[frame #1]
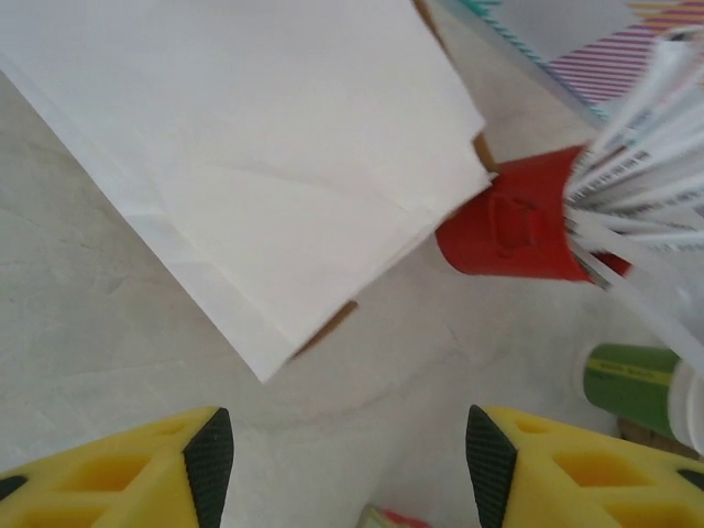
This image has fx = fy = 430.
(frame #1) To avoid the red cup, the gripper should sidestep left.
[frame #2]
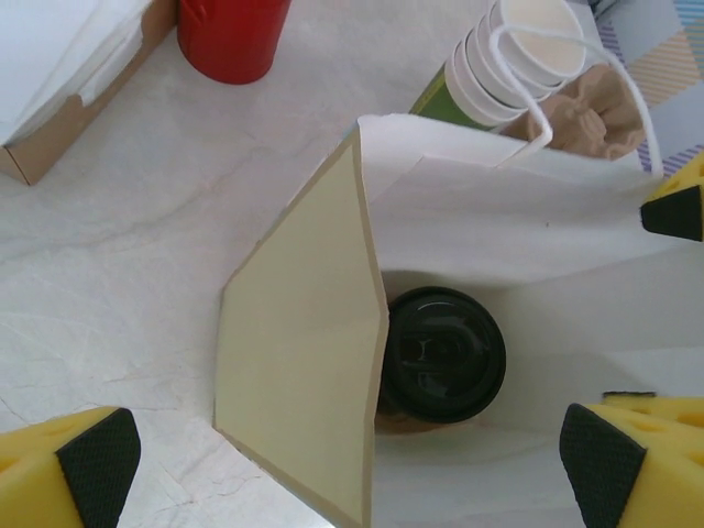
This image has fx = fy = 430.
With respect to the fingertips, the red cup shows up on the left side of the frame.
